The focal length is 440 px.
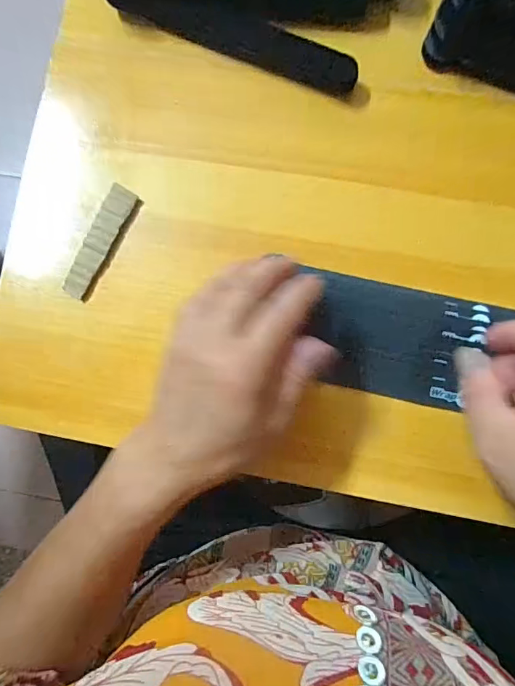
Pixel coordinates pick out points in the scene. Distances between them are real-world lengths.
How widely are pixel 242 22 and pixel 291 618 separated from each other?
38.8 centimetres

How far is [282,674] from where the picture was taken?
185mm

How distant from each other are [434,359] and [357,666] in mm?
189

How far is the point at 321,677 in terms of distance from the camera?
0.612ft

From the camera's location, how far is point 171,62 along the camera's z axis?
13.64 inches

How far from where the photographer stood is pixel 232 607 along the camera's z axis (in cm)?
21.2

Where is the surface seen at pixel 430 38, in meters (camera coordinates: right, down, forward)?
(0.120, -0.212, 0.320)

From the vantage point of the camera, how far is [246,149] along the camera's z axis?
0.34m

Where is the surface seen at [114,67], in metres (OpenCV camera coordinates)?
(-0.111, -0.212, 0.344)

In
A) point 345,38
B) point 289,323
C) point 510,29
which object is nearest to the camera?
point 289,323

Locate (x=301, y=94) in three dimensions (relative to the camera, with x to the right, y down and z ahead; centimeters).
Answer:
(3.2, -18.4, 33.4)

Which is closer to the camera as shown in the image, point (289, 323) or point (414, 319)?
point (289, 323)

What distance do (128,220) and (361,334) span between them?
188 millimetres

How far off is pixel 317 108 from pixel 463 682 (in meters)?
0.36

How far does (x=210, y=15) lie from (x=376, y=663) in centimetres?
42.0

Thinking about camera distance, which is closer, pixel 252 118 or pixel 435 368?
pixel 435 368

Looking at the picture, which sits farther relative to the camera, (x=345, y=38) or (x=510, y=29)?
(x=345, y=38)

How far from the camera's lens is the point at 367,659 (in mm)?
195

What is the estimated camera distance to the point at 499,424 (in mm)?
227

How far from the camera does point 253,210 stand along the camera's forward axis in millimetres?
329

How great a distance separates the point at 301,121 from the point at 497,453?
26.0 cm

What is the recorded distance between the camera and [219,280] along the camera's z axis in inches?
9.63

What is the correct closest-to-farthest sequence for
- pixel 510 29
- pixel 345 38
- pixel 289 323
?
pixel 289 323 < pixel 510 29 < pixel 345 38
